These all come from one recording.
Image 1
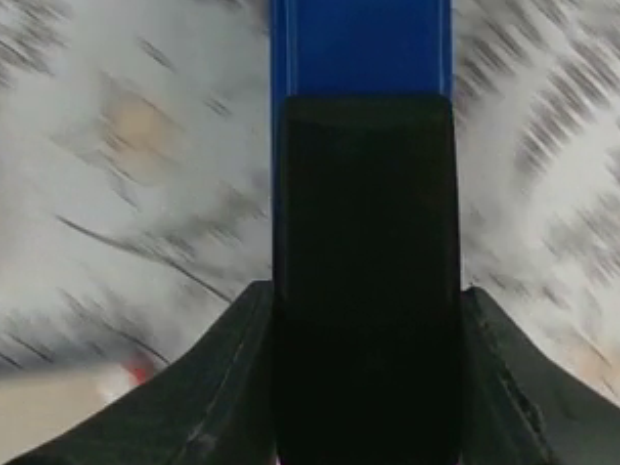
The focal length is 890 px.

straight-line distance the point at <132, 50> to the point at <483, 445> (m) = 0.105
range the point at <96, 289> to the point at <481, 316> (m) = 0.091
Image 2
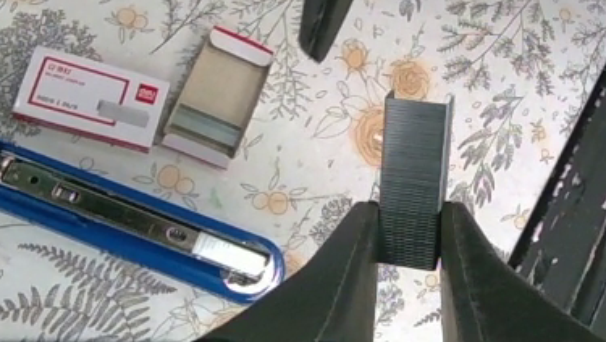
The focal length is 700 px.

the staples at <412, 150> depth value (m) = 0.134
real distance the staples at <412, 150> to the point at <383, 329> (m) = 0.286
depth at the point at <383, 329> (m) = 0.403
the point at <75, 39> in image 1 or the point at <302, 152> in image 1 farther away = point at <75, 39> in image 1
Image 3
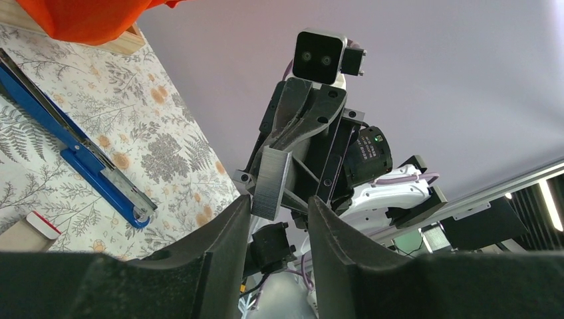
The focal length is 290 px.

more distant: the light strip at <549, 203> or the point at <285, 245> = light strip at <549, 203>
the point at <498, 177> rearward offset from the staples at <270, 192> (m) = 0.672
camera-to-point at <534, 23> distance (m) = 0.679
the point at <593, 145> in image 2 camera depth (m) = 0.457
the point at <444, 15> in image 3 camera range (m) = 0.695
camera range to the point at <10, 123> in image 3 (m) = 0.328
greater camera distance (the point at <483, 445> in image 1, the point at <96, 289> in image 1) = point at <96, 289> in image 1
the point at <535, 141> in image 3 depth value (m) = 0.770
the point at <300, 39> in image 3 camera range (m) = 0.249
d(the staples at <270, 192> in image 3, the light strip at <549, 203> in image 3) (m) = 2.170
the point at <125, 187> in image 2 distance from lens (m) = 0.376
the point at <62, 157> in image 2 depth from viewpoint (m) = 0.384
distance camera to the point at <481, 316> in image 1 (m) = 0.124
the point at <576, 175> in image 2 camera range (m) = 0.450
